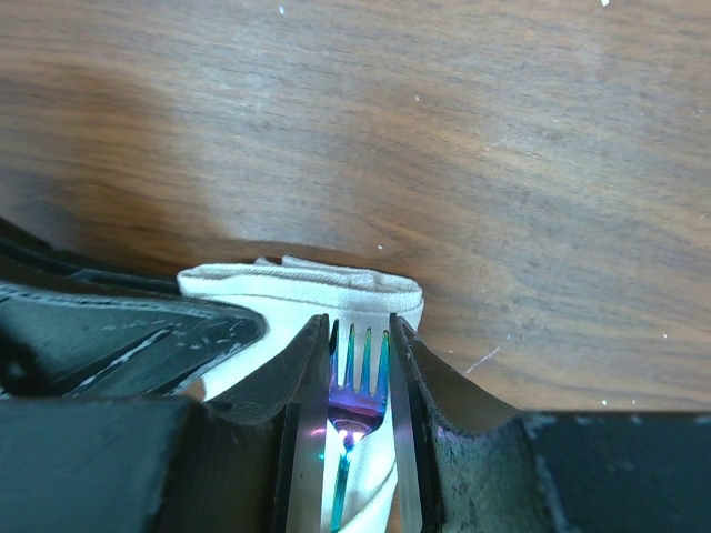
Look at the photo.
To grasp the cloth at pixel (x=297, y=289), the jaws have to slide left.
From the fingertips, the distance to the fork at pixel (x=357, y=411) comes to 3.3 cm.
Moving straight along its axis, the tool tip reaches the level of the cloth at pixel (x=297, y=289) after 2.1 cm.
